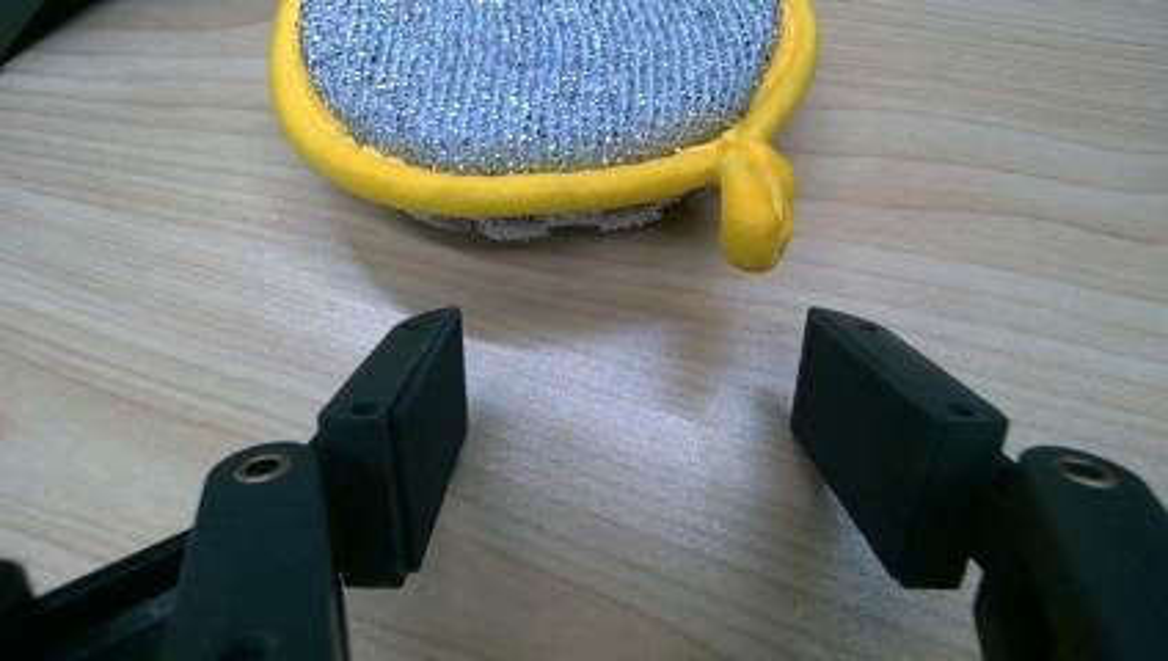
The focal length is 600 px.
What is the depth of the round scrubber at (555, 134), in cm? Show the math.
Physical size ≈ 9.2 cm
Edge pixels: (287, 134), (775, 134)
Size in pixels = 775 − 287 = 488 px
Depth = focal length × physical size ÷ size in pixels = 600 × 9.2 ÷ 488 = 11.3 cm
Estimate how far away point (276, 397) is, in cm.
11.3
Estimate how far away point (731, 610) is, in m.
0.094
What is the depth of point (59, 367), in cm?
11.7
